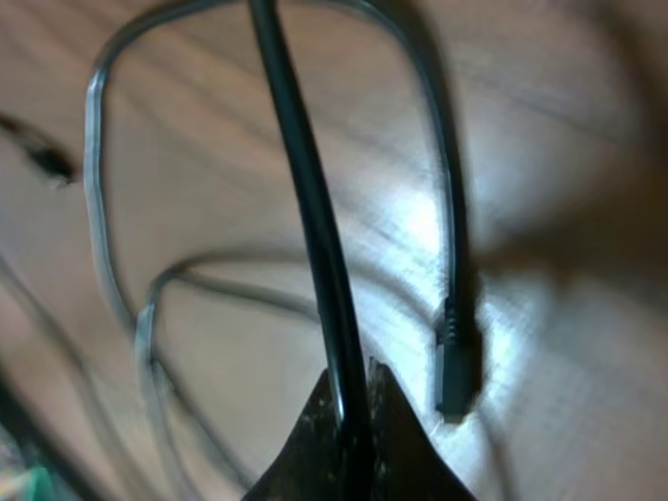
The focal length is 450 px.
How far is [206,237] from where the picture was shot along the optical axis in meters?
0.162

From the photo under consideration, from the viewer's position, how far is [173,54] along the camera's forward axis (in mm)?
136

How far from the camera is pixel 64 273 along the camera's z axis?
25.2 cm

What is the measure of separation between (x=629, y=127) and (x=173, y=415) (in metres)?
0.238

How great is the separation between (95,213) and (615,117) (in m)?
0.202

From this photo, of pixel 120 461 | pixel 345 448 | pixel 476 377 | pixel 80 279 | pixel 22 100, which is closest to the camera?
pixel 345 448

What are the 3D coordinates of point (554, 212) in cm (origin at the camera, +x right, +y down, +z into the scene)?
(4.4, -0.8, 9.0)

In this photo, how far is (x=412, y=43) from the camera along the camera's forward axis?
3.67 inches

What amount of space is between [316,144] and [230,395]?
0.416ft

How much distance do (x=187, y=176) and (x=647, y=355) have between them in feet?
0.456

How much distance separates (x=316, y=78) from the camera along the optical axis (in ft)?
0.361

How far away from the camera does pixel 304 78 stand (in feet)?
0.368

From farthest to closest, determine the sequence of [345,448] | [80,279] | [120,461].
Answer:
[120,461], [80,279], [345,448]

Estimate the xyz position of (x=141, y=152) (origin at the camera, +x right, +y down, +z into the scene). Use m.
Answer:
(-0.070, -0.036, 0.165)

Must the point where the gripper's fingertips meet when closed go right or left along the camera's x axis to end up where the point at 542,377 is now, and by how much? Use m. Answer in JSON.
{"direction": "right", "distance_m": 0.047}

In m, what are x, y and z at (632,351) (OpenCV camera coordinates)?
(0.061, 0.021, 0.091)

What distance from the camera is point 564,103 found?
8.1cm

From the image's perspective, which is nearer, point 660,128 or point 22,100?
point 660,128

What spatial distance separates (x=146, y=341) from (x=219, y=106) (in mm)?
139

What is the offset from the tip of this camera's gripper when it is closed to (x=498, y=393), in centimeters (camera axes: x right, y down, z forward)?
(4.0, 0.2, 1.9)

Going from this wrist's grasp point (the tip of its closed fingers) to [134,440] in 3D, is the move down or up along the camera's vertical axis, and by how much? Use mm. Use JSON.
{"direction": "down", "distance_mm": 88}

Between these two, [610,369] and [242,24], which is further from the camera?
[242,24]

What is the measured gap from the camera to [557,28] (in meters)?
0.078

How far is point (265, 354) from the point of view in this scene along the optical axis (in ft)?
0.552

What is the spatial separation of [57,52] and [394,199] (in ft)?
0.488

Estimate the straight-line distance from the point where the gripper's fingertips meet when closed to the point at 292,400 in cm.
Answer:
7.9
